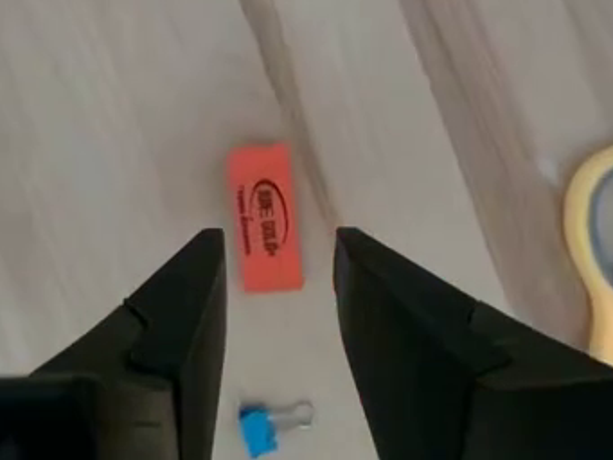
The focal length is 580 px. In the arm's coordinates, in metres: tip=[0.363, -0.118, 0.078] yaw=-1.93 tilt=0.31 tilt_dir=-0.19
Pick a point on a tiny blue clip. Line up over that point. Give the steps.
Tiny blue clip: at (266, 426)
Where the gripper would land: (266, 194)
Error right in the image ~ 0.001 m
Error up in the image ~ -0.081 m
Image right, in the arm's axes = (cos(yaw), sin(yaw)) = (cos(-1.93), sin(-1.93)) = (-0.352, -0.936)
Image up, in the arm's axes = (-sin(yaw), cos(yaw)) = (0.936, -0.352)
Move = error right * image right + error up * image up = 0.001 * (-0.352, -0.936) + (-0.081) * (0.936, -0.352) = (-0.076, 0.028) m
Target = tip + move = (0.363, -0.118) + (-0.076, 0.028) = (0.287, -0.090) m
Length of the move = sqrt((-0.076)**2 + 0.028**2) = 0.081 m
Lined up to begin with (within 0.02 m)? 0.081 >= 0.02, so no
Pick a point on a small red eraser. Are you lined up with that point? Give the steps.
Small red eraser: at (266, 243)
Where the gripper would land: (266, 194)
Error right in the image ~ 0.001 m
Error up in the image ~ -0.016 m
Image right, in the arm's axes = (cos(yaw), sin(yaw)) = (cos(-1.93), sin(-1.93)) = (-0.352, -0.936)
Image up, in the arm's axes = (-sin(yaw), cos(yaw)) = (0.936, -0.352)
Move = error right * image right + error up * image up = 0.001 * (-0.352, -0.936) + (-0.016) * (0.936, -0.352) = (-0.015, 0.005) m
Target = tip + move = (0.363, -0.118) + (-0.015, 0.005) = (0.348, -0.113) m
Length of the move = sqrt((-0.015)**2 + 0.005**2) = 0.016 m
Lined up (within 0.02 m)? 0.016 < 0.02, so yes
